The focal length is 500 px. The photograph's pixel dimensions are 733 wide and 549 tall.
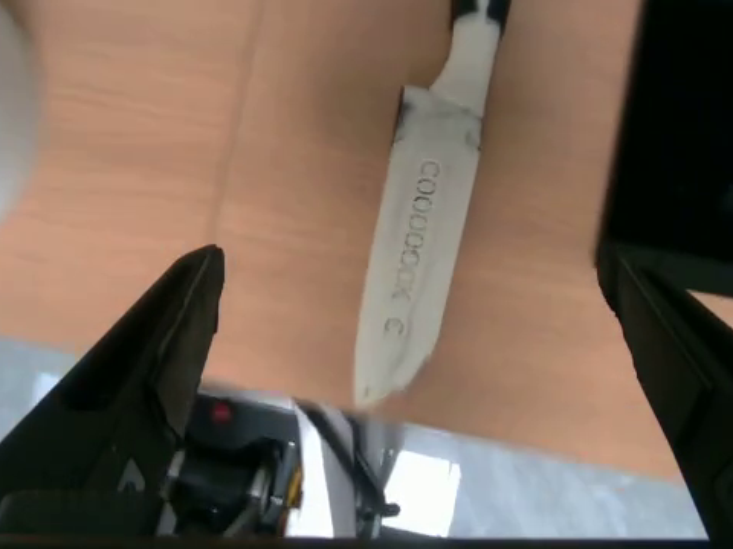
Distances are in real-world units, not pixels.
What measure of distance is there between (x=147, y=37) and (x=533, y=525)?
1073 mm

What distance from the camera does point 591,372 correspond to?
271 mm

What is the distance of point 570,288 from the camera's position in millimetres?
271

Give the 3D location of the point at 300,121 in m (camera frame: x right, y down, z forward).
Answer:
(-0.038, -0.088, 0.286)

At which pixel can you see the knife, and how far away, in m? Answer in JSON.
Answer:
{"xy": [417, 261], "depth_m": 0.264}

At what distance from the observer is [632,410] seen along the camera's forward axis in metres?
0.27

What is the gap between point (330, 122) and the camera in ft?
0.94

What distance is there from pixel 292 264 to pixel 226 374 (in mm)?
73

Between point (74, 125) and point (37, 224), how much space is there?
6.2 centimetres

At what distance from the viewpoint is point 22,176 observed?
27.6 centimetres

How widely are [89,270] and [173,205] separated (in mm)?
62

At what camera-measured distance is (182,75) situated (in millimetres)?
293

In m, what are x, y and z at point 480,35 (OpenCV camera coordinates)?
(0.061, -0.128, 0.264)

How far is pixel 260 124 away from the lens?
0.29 metres

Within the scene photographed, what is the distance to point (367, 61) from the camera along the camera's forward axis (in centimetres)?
28.5
